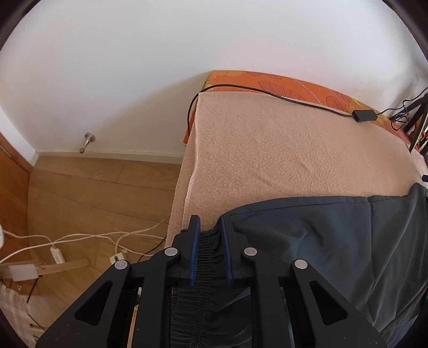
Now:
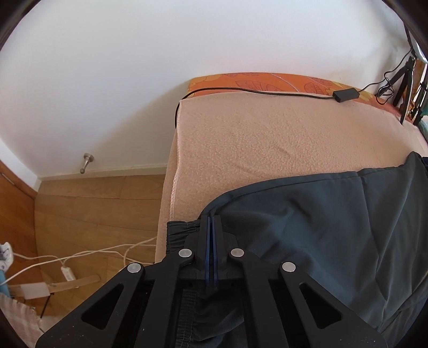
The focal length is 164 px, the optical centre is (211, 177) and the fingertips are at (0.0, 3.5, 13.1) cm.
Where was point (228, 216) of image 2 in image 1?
[245, 231]
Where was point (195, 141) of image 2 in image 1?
[214, 142]
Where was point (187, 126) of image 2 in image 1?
[205, 123]
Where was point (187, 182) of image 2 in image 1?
[203, 187]
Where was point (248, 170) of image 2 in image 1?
[268, 183]
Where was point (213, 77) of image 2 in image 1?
[235, 73]
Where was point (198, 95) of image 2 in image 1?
[219, 90]
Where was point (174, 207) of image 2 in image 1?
[187, 214]
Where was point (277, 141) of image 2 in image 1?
[299, 155]
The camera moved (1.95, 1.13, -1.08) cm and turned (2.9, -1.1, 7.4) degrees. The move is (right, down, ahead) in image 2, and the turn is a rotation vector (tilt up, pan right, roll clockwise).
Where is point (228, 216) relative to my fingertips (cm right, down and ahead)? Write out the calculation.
Same point in image 1: (245, 231)
Lens distortion: too large to triangulate
Estimated depth ~ 11.8 cm
Right of the camera = (x - centre x) * depth / focal length = (228 - 211) * 11.8 / 164 = 1.2 cm
Down from the camera = (y - centre y) * depth / focal length = (216 - 177) * 11.8 / 164 = 2.8 cm
Offset = (right, down, depth) - fingertips = (1.2, 2.8, 11.8) - (0.0, 3.5, 13.1) = (1.2, -0.7, -1.3) cm
Would the fingertips close on that exact spot? yes
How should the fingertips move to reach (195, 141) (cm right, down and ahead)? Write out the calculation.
Same point in image 1: (214, 142)
Lens distortion: small
With the camera's turn undone = (214, 142) rotated by (-2.9, 1.1, -7.4) degrees = (213, 150)
Parallax in x = 213 - 195 = 18 px
Pixels from centre = 213 - 211 = 2 px
Depth = (focal length * move right - pixels from centre * move ahead) / parallax = (164 * 1.95 - 2 * (-1.08)) / 18 = (319.8 - (-2.16)) / 18 = 321.96 / 18 = 17.9 cm
Right of the camera = (x - centre x) * depth / focal length = (195 - 211) * 17.9 / 164 = -1.7 cm
Down from the camera = (y - centre y) * depth / focal length = (141 - 177) * 17.9 / 164 = -3.9 cm
Offset = (right, down, depth) - fingertips = (-1.7, -3.9, 17.9) - (0.0, 3.5, 13.1) = (-1.7, -7.4, 4.8) cm
Would the fingertips close on that exact spot? no
